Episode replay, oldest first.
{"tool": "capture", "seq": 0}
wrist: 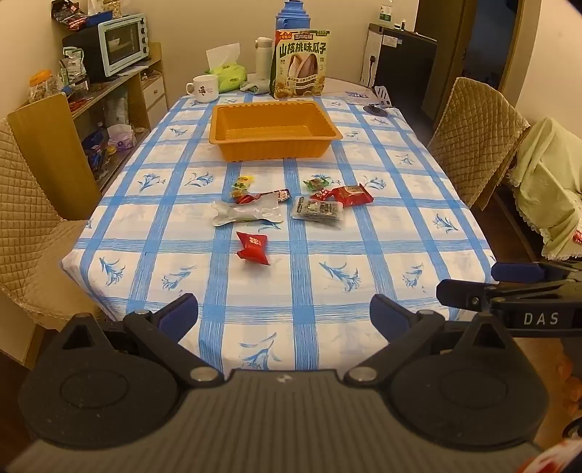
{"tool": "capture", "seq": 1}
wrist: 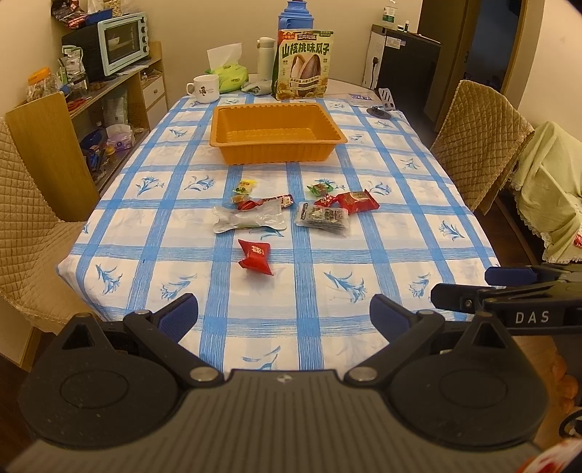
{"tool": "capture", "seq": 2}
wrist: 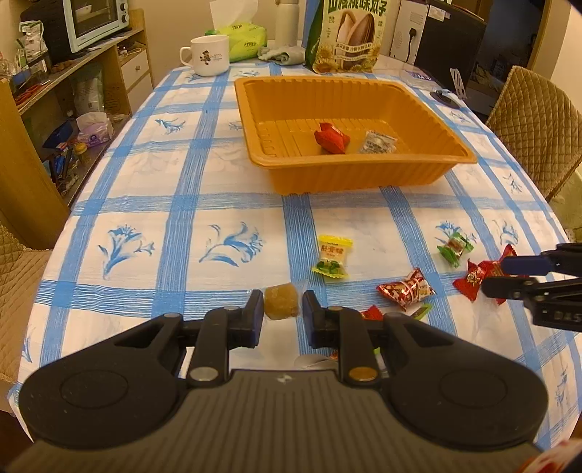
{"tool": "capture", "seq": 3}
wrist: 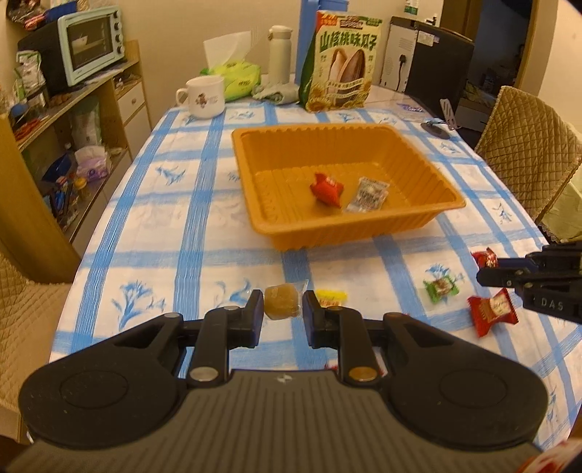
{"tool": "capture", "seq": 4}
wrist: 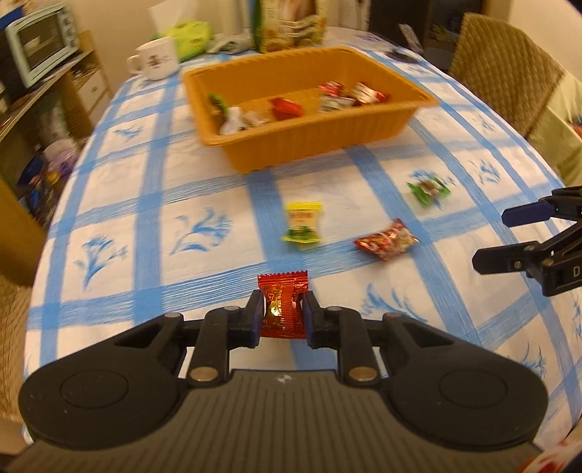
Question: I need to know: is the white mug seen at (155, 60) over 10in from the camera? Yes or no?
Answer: yes

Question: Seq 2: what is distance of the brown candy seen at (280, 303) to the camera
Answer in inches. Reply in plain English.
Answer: About 5.4in.

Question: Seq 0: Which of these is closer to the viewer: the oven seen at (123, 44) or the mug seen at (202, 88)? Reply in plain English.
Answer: That's the mug.

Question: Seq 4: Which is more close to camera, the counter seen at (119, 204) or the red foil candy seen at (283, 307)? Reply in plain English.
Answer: It looks like the red foil candy is nearer.

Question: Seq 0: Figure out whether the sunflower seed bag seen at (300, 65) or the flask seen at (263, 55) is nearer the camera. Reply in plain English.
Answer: The sunflower seed bag is nearer.

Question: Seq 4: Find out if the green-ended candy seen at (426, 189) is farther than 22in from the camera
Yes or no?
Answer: no

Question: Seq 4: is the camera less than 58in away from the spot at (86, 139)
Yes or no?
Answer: yes

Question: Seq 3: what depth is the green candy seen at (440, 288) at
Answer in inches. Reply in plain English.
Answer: Close to 10.5in.

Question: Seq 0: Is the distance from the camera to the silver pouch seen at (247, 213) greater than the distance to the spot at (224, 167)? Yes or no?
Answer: no

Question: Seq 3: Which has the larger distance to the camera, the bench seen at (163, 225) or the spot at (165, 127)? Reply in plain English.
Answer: The spot at (165, 127) is further.

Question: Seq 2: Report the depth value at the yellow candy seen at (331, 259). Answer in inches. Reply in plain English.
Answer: Close to 9.0in.

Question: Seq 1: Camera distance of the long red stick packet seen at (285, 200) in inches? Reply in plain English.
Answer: Estimated at 18.2in.

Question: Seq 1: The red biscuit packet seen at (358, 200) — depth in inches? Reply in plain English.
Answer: Approximately 17.8in.

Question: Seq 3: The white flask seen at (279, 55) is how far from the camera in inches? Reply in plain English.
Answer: Around 26.5in.

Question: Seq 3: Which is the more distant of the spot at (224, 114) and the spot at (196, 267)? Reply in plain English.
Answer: The spot at (224, 114) is deeper.

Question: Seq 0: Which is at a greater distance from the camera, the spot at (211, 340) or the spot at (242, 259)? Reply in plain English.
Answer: That's the spot at (242, 259).

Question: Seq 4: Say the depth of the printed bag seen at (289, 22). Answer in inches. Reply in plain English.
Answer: About 18.8in.

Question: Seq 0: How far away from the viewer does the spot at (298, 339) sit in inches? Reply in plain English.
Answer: Somewhere near 12.5in.

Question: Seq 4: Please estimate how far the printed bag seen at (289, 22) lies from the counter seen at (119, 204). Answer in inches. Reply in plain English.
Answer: I'd say 20.7in.

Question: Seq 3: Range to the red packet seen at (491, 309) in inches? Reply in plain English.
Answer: About 9.1in.

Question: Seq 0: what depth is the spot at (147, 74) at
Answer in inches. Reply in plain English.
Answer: It's roughly 51.0in from the lens.

